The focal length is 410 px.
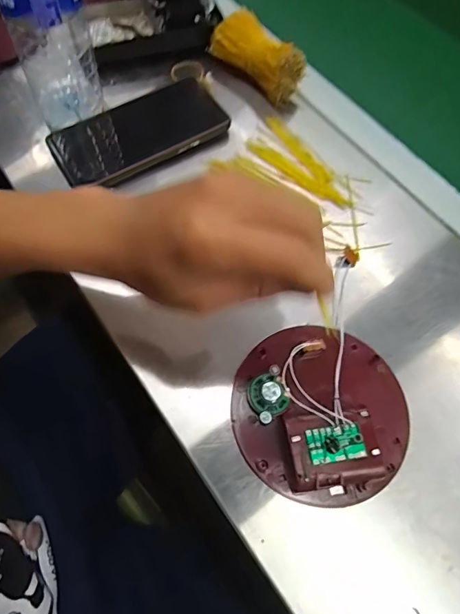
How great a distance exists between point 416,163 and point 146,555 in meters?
0.510

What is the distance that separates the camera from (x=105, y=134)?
40.7 cm

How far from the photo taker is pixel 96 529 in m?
0.477

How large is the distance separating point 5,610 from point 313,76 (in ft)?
1.732

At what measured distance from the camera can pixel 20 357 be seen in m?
0.446

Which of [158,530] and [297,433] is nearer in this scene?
[297,433]

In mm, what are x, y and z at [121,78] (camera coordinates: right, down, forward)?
(-117, -245, 427)

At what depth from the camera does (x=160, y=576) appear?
0.462m

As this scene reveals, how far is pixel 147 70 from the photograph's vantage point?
0.430 meters

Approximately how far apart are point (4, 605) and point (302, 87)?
0.515 metres

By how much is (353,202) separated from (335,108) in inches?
4.39

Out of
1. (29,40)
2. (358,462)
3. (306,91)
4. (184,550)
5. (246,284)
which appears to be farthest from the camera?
(184,550)

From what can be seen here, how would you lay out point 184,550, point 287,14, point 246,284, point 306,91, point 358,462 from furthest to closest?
point 287,14 > point 184,550 > point 306,91 > point 358,462 > point 246,284

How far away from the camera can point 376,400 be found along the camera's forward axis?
29.9cm

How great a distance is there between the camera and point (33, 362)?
456 mm

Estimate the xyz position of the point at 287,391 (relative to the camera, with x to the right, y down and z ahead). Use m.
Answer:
(0.040, 0.058, 0.286)

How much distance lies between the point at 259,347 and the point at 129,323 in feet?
0.466

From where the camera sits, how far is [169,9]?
430 millimetres

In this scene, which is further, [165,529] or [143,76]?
[165,529]

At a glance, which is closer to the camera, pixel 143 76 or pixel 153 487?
pixel 143 76

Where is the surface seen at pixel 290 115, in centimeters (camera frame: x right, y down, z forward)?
(6.7, -21.2, 44.9)

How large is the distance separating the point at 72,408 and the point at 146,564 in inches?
7.70

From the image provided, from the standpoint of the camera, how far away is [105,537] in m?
0.475
